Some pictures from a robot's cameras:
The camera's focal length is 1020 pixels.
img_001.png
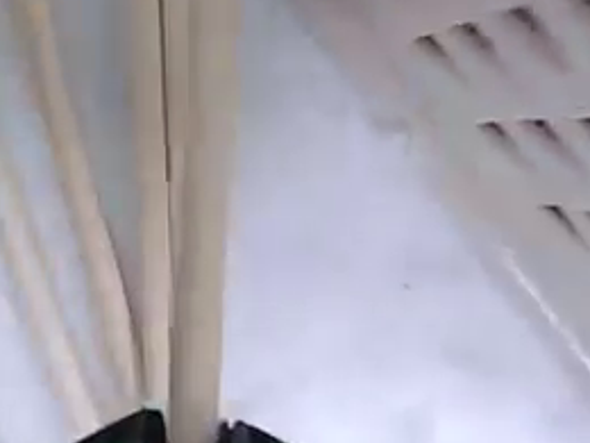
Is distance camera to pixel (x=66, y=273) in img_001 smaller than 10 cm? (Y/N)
N
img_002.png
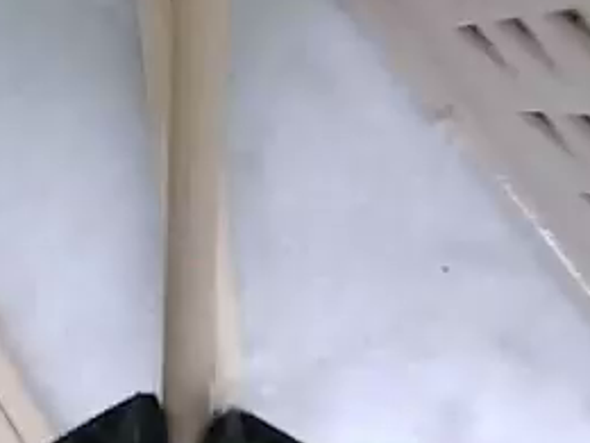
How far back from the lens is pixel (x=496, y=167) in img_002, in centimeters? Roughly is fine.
The depth is 18 cm.
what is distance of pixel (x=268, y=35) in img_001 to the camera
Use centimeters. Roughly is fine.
Looks like 18 cm.
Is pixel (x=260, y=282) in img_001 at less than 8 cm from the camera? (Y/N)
N
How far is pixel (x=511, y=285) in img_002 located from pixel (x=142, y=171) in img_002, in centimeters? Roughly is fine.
My estimate is 7 cm.
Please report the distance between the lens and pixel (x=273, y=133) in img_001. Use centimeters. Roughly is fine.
About 18 cm from the camera.
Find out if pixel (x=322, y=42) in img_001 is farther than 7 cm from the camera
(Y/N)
Y
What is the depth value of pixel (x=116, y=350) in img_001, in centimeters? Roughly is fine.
About 18 cm from the camera.
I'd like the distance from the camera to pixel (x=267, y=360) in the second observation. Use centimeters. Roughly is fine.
I'd estimate 18 cm.
